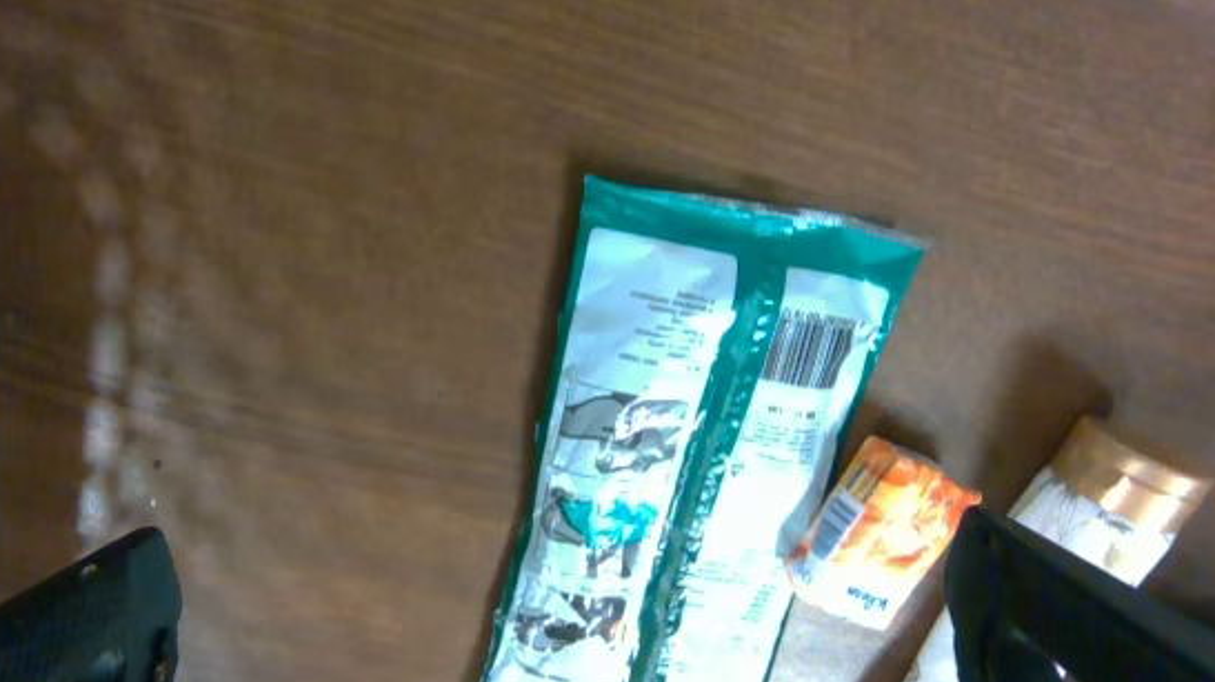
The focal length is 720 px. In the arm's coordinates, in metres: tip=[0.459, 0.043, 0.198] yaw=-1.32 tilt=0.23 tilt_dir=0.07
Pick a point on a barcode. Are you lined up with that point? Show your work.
Barcode: pixel (814, 341)
Where the gripper would land: (523, 282)
Gap right in the picture ~ 0.117 m
Gap up in the picture ~ -0.021 m
Picture right, in the arm's axes = (cos(yaw), sin(yaw)) = (cos(-1.32), sin(-1.32)) = (0.248, -0.969)
Picture up, in the arm's axes = (-sin(yaw), cos(yaw)) = (0.969, 0.248)
Move = gap right * picture right + gap up * picture up = 0.117 * (0.248, -0.969) + (-0.021) * (0.969, 0.248) = (0.009, -0.119) m
Target = tip + move = (0.459, 0.043) + (0.009, -0.119) = (0.468, -0.076) m
Distance to move = sqrt(0.009**2 + (-0.119)**2) = 0.119 m
Lined up (within 0.02 m)? 0.119 >= 0.02, so no
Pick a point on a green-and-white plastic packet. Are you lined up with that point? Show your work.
Green-and-white plastic packet: pixel (734, 296)
Where the gripper would land: (523, 282)
Gap right in the picture ~ 0.082 m
Gap up in the picture ~ -0.001 m
Picture right, in the arm's axes = (cos(yaw), sin(yaw)) = (cos(-1.32), sin(-1.32)) = (0.248, -0.969)
Picture up, in the arm's axes = (-sin(yaw), cos(yaw)) = (0.969, 0.248)
Move = gap right * picture right + gap up * picture up = 0.082 * (0.248, -0.969) + (-0.001) * (0.969, 0.248) = (0.019, -0.080) m
Target = tip + move = (0.459, 0.043) + (0.019, -0.080) = (0.478, -0.037) m
Distance to move = sqrt(0.019**2 + (-0.080)**2) = 0.082 m
Lined up (within 0.02 m)? 0.082 >= 0.02, so no
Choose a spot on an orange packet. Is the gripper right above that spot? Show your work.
Orange packet: pixel (891, 509)
Where the gripper would land: (523, 282)
Gap right in the picture ~ 0.152 m
Gap up in the picture ~ -0.088 m
Picture right, in the arm's axes = (cos(yaw), sin(yaw)) = (cos(-1.32), sin(-1.32)) = (0.248, -0.969)
Picture up, in the arm's axes = (-sin(yaw), cos(yaw)) = (0.969, 0.248)
Move = gap right * picture right + gap up * picture up = 0.152 * (0.248, -0.969) + (-0.088) * (0.969, 0.248) = (-0.048, -0.169) m
Target = tip + move = (0.459, 0.043) + (-0.048, -0.169) = (0.411, -0.126) m
Distance to move = sqrt((-0.048)**2 + (-0.169)**2) = 0.176 m
Lined up (within 0.02 m)? 0.176 >= 0.02, so no
